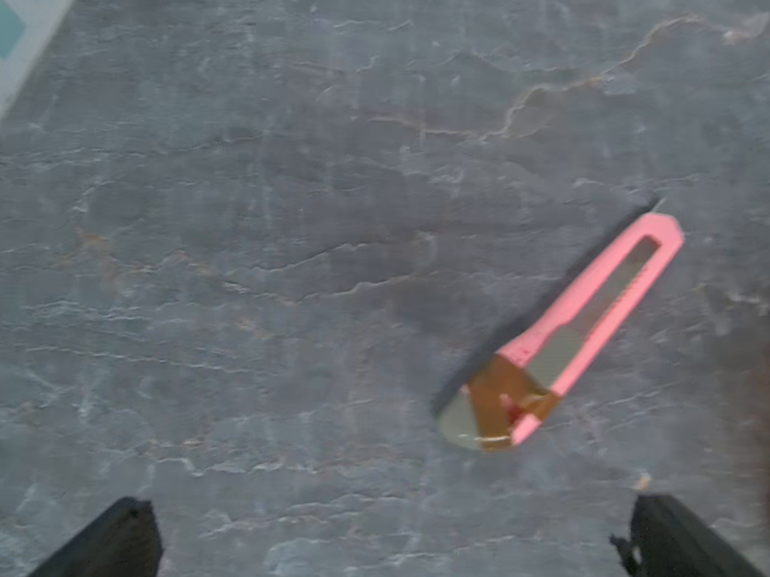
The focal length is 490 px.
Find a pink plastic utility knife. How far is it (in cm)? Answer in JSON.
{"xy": [509, 397], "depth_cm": 22.6}
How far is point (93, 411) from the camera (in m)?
0.238
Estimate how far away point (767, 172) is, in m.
0.281
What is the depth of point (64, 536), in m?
0.220
